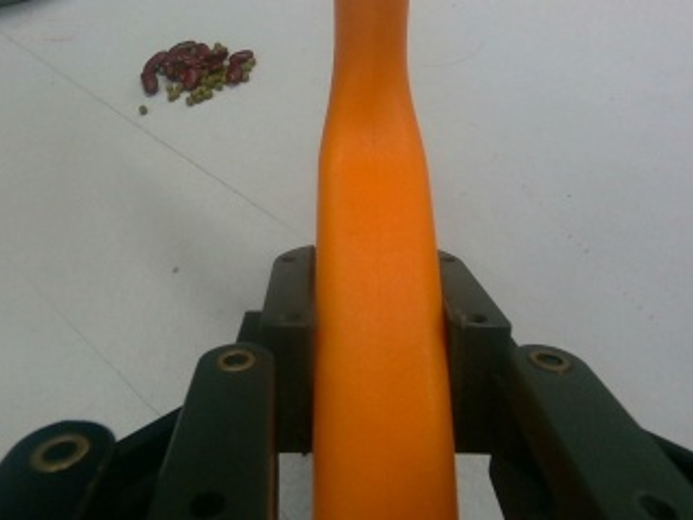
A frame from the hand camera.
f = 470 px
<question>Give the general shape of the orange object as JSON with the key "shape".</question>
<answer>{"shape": "long and narrow, tapering toward the far end"}</answer>
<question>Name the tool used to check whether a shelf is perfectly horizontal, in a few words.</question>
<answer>A spirit level</answer>
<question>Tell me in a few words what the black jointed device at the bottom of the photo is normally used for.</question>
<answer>Gripping and holding objects</answer>
<question>Please report the distance between the lens and the spot at (380, 269). Measure in millimetres.</question>
<answer>Around 87 millimetres.</answer>
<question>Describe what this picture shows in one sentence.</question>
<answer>A black robotic gripper holds a long orange object above a white surface, with a small pile of dark red and green beans lying further away.</answer>
